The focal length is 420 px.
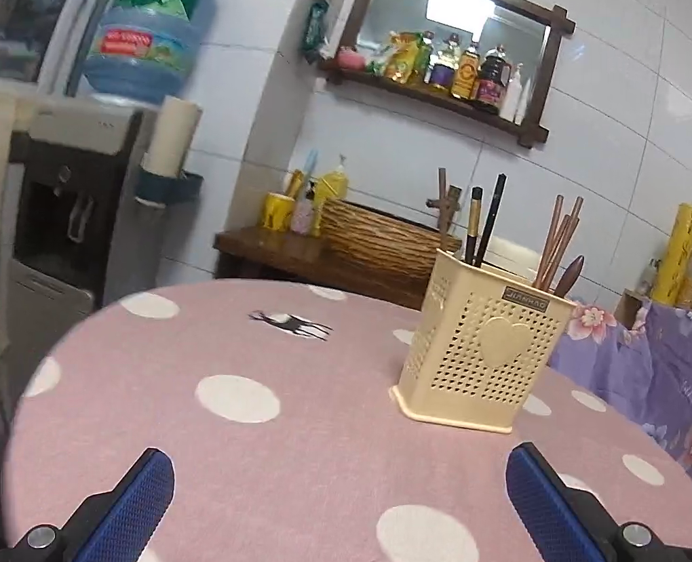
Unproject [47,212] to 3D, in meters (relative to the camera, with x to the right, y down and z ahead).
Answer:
(-0.700, -0.186, 0.794)

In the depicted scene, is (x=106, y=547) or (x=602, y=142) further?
(x=602, y=142)

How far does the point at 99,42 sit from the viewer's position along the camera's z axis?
72.2cm

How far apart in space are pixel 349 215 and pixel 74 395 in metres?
0.796

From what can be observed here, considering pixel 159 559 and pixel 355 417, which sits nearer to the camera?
pixel 159 559

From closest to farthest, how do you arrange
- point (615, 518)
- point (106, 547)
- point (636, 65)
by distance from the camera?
point (106, 547), point (615, 518), point (636, 65)

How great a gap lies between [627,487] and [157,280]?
1141mm

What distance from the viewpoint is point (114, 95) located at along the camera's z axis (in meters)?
0.784

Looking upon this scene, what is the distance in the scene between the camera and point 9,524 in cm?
13.4

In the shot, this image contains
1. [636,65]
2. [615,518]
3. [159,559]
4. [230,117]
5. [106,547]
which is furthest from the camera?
[636,65]

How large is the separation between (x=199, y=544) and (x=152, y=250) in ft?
3.122

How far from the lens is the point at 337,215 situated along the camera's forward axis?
3.311 ft

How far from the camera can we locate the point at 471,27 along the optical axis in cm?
122.1

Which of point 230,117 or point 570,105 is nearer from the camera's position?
point 230,117

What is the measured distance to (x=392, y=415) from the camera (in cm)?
37.6

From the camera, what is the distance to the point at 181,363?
352 millimetres

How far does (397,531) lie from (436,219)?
1217mm

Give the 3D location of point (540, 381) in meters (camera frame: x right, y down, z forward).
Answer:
(0.318, 0.156, 0.611)

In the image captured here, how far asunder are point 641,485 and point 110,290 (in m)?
1.051

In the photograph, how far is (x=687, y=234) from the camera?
3.358 feet

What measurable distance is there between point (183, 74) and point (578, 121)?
1.246m

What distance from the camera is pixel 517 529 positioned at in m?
0.250

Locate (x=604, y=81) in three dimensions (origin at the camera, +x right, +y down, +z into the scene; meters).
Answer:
(0.924, -0.754, 1.171)
